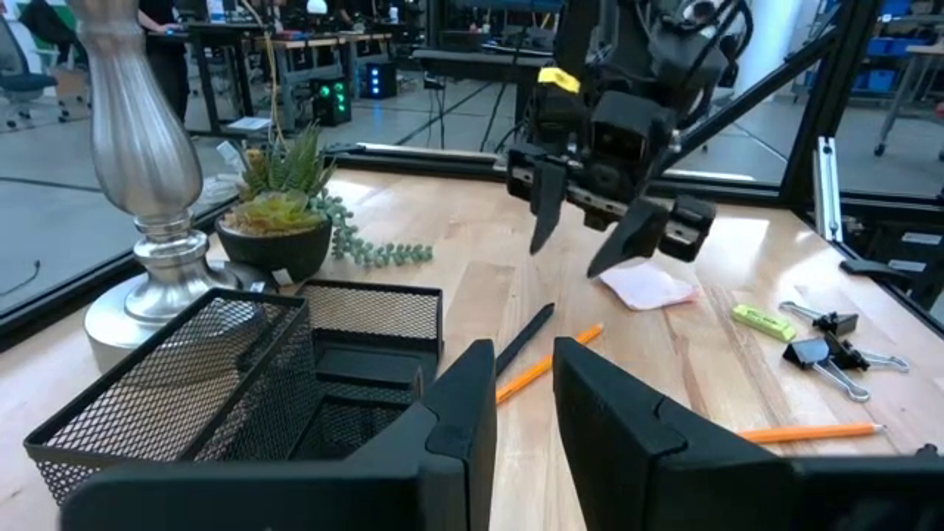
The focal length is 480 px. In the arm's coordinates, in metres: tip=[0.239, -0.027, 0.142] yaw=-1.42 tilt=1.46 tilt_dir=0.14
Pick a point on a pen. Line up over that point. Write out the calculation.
Pen: pixel (525, 337)
Spot straight below the gripper: below the picture
Error right in the picture ≈ 0.039 m
Error up in the picture ≈ 0.227 m
Picture right, in the arm's axes = (cos(yaw), sin(yaw)) = (cos(-1.42), sin(-1.42)) = (0.150, -0.989)
Picture up, in the arm's axes = (-sin(yaw), cos(yaw)) = (0.989, 0.150)
Move = error right × picture right + error up × picture up = 0.039 × (0.150, -0.989) + 0.227 × (0.989, 0.150) = (0.230, -0.005) m
Target = tip + move = (0.239, -0.027) + (0.230, -0.005) = (0.469, -0.032) m
Length of the move = √(0.230² + (-0.005)²) = 0.230 m
Lined up to begin with (within 0.02 m)? 0.230 ≥ 0.02, so no
